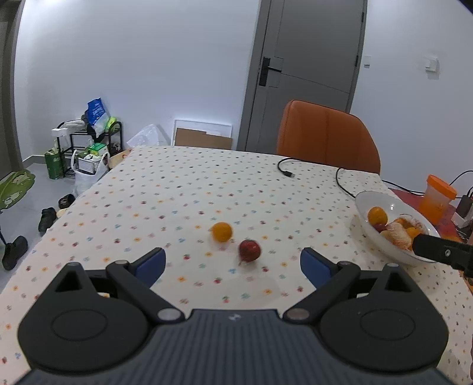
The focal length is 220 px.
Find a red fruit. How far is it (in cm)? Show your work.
Pixel: (250, 251)
Edge pixels: (238, 251), (261, 251)
Size in the image = 261 - 238 = 23 px
True size ≈ 2.6 cm
Distance = focal length · true size / size in the image = 220 · 2.6 / 23 = 24.9 cm
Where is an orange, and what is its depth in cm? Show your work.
Pixel: (221, 232)
Edge pixels: (211, 235), (232, 229)
Size in the image = √((232 - 211)² + (235 - 229)²) = 22 px
True size ≈ 2.6 cm
Distance = focal length · true size / size in the image = 220 · 2.6 / 22 = 26.0 cm
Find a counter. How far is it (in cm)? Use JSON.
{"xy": [183, 189], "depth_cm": 36.1}
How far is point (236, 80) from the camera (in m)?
1.506
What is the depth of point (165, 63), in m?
1.401
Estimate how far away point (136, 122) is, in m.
1.627
